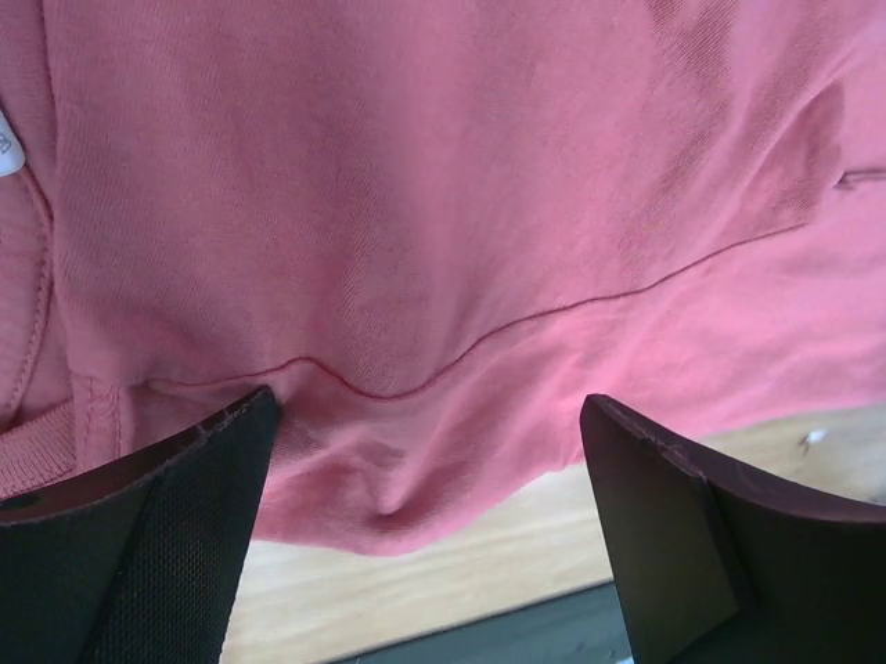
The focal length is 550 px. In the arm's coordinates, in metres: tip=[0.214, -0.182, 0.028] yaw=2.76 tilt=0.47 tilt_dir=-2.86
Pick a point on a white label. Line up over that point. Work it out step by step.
White label: at (10, 148)
Where the gripper would land: (419, 380)
Gap right in the picture ≈ -0.076 m
Gap up in the picture ≈ 0.072 m
Picture right, in the arm's axes = (cos(yaw), sin(yaw)) = (cos(2.76), sin(2.76)) = (-0.928, 0.372)
Picture up, in the arm's axes = (-sin(yaw), cos(yaw)) = (-0.372, -0.928)
Move = gap right × picture right + gap up × picture up = -0.076 × (-0.928, 0.372) + 0.072 × (-0.372, -0.928) = (0.044, -0.095) m
New position = tip + move = (0.214, -0.182) + (0.044, -0.095) = (0.258, -0.277) m
Distance to move = √(0.044² + (-0.095)²) = 0.105 m
Lined up to begin with (within 0.02 m)? 0.105 ≥ 0.02, so no
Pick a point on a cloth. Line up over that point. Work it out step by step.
Cloth: at (438, 220)
Where the gripper would land: (419, 380)
Gap right in the picture ≈ 0.007 m
Gap up in the picture ≈ 0.046 m
Picture right, in the arm's axes = (cos(yaw), sin(yaw)) = (cos(2.76), sin(2.76)) = (-0.928, 0.372)
Picture up, in the arm's axes = (-sin(yaw), cos(yaw)) = (-0.372, -0.928)
Move = gap right × picture right + gap up × picture up = 0.007 × (-0.928, 0.372) + 0.046 × (-0.372, -0.928) = (-0.024, -0.040) m
New position = tip + move = (0.214, -0.182) + (-0.024, -0.040) = (0.190, -0.222) m
Distance to move = √((-0.024)² + (-0.040)²) = 0.047 m
Lined up to begin with (within 0.02 m)? 0.047 ≥ 0.02, so no
